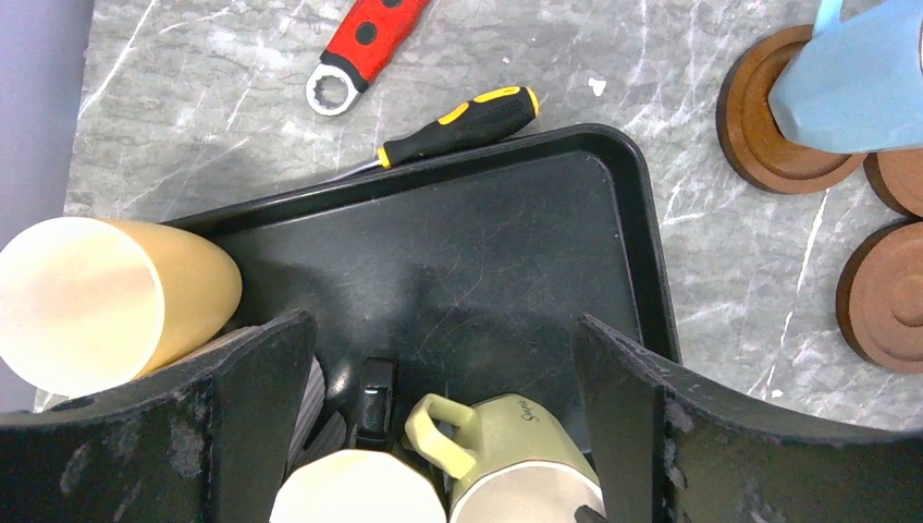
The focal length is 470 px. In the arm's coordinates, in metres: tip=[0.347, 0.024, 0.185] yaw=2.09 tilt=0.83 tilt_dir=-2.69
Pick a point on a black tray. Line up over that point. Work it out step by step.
Black tray: at (446, 256)
Spot straight below the gripper: (434, 275)
Error right in the picture: about 0.008 m
Error up in the picture: about 0.013 m
Picture right, in the arm's axes = (cos(yaw), sin(yaw)) = (cos(2.09), sin(2.09)) = (-0.496, 0.868)
Picture up, in the arm's axes = (-sin(yaw), cos(yaw)) = (-0.868, -0.496)
Move = error right * picture right + error up * picture up = 0.008 * (-0.496, 0.868) + 0.013 * (-0.868, -0.496) = (-0.015, 0.000) m
Goal = tip + move = (0.347, 0.024) + (-0.015, 0.000) = (0.332, 0.024) m
Distance to move = sqrt((-0.015)^2 + 0.000^2) = 0.015 m
Lined up before moving (within 0.02 m)? 0.015 < 0.02, so yes
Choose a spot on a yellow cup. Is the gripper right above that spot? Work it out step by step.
Yellow cup: at (511, 458)
Spot straight below the gripper: (434, 275)
Error right in the picture: about 0.035 m
Error up in the picture: about -0.079 m
Picture right, in the arm's axes = (cos(yaw), sin(yaw)) = (cos(2.09), sin(2.09)) = (-0.496, 0.868)
Picture up, in the arm's axes = (-sin(yaw), cos(yaw)) = (-0.868, -0.496)
Move = error right * picture right + error up * picture up = 0.035 * (-0.496, 0.868) + (-0.079) * (-0.868, -0.496) = (0.051, 0.070) m
Goal = tip + move = (0.347, 0.024) + (0.051, 0.070) = (0.398, 0.094) m
Distance to move = sqrt(0.051^2 + 0.070^2) = 0.087 m
Lined up (within 0.02 m)? 0.087 >= 0.02, so no
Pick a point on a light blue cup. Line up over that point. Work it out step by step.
Light blue cup: at (847, 89)
Spot straight below the gripper: (434, 275)
Error right in the picture: about 0.212 m
Error up in the picture: about 0.106 m
Picture right, in the arm's axes = (cos(yaw), sin(yaw)) = (cos(2.09), sin(2.09)) = (-0.496, 0.868)
Picture up, in the arm's axes = (-sin(yaw), cos(yaw)) = (-0.868, -0.496)
Move = error right * picture right + error up * picture up = 0.212 * (-0.496, 0.868) + 0.106 * (-0.868, -0.496) = (-0.197, 0.131) m
Goal = tip + move = (0.347, 0.024) + (-0.197, 0.131) = (0.150, 0.155) m
Distance to move = sqrt((-0.197)^2 + 0.131^2) = 0.237 m
Lined up before moving (within 0.02 m)? 0.237 >= 0.02, so no
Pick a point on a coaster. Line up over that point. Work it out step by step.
Coaster: at (880, 289)
Spot straight below the gripper: (434, 275)
Error right in the picture: about 0.316 m
Error up in the picture: about -0.007 m
Picture right, in the arm's axes = (cos(yaw), sin(yaw)) = (cos(2.09), sin(2.09)) = (-0.496, 0.868)
Picture up, in the arm's axes = (-sin(yaw), cos(yaw)) = (-0.868, -0.496)
Move = error right * picture right + error up * picture up = 0.316 * (-0.496, 0.868) + (-0.007) * (-0.868, -0.496) = (-0.151, 0.278) m
Goal = tip + move = (0.347, 0.024) + (-0.151, 0.278) = (0.196, 0.302) m
Distance to move = sqrt((-0.151)^2 + 0.278^2) = 0.316 m
Lined up before moving (within 0.02 m)? 0.316 >= 0.02, so no
